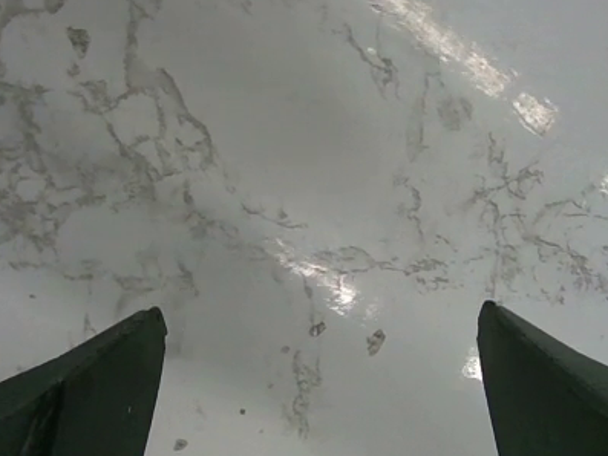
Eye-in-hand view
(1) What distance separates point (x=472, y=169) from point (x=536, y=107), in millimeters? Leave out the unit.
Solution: 33
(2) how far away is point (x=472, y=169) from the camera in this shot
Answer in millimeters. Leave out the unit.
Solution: 222
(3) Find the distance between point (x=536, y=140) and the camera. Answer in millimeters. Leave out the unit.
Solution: 224
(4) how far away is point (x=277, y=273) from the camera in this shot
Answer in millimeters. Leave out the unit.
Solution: 220
